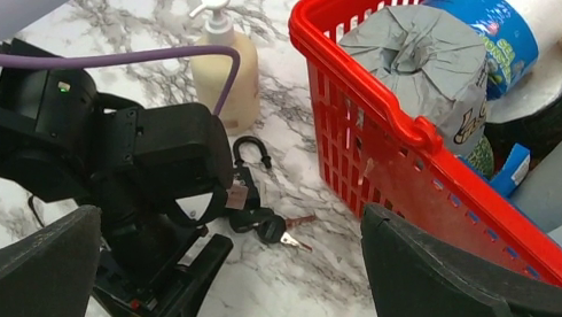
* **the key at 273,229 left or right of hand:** right
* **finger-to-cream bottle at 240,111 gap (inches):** 16
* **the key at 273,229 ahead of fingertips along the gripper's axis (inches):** 7
